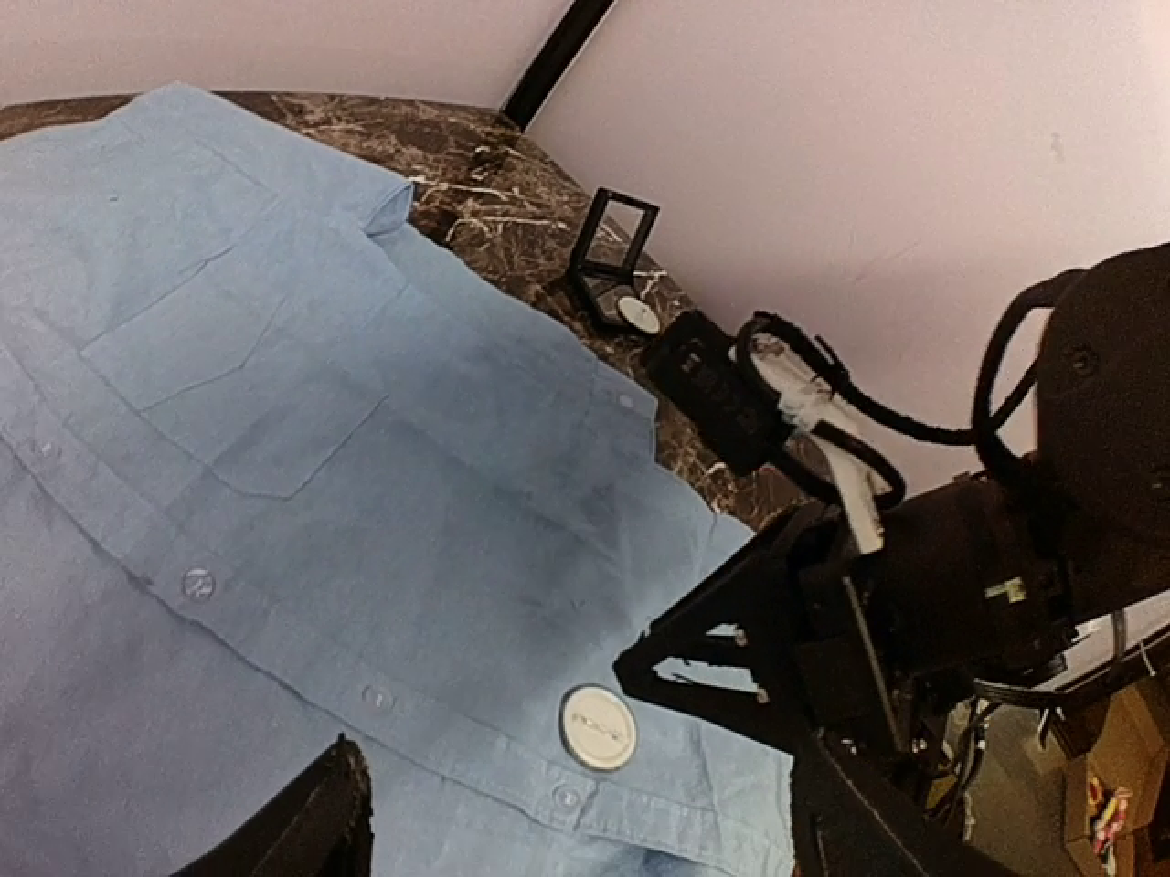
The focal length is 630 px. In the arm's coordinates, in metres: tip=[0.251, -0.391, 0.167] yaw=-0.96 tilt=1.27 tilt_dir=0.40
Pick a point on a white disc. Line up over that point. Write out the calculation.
White disc: at (598, 729)
Going straight down, the gripper lands at: (349, 848)
Offset right in the image: about 0.107 m
Offset up in the image: about 0.071 m
Image right, in the arm's axes = (cos(yaw), sin(yaw)) = (cos(-0.96), sin(-0.96)) = (0.574, -0.819)
Image up, in the arm's axes = (-sin(yaw), cos(yaw)) = (0.819, 0.574)
Move = offset right * image right + offset up * image up = 0.107 * (0.574, -0.819) + 0.071 * (0.819, 0.574) = (0.120, -0.047) m
Target = tip + move = (0.251, -0.391) + (0.120, -0.047) = (0.371, -0.438) m
Distance to move = sqrt(0.120^2 + (-0.047)^2) = 0.129 m
Lined up to begin with (within 0.02 m)? 0.129 >= 0.02, so no
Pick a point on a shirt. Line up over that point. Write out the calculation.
Shirt: at (326, 492)
Going straight down, the gripper lands at: (349, 848)
Offset right in the image: about -0.040 m
Offset up in the image: about 0.147 m
Image right, in the arm's axes = (cos(yaw), sin(yaw)) = (cos(-0.96), sin(-0.96)) = (0.574, -0.819)
Image up, in the arm's axes = (-sin(yaw), cos(yaw)) = (0.819, 0.574)
Move = offset right * image right + offset up * image up = -0.040 * (0.574, -0.819) + 0.147 * (0.819, 0.574) = (0.097, 0.117) m
Target = tip + move = (0.251, -0.391) + (0.097, 0.117) = (0.348, -0.274) m
Distance to move = sqrt(0.097^2 + 0.117^2) = 0.152 m
Lined up to begin with (within 0.02 m)? 0.152 >= 0.02, so no
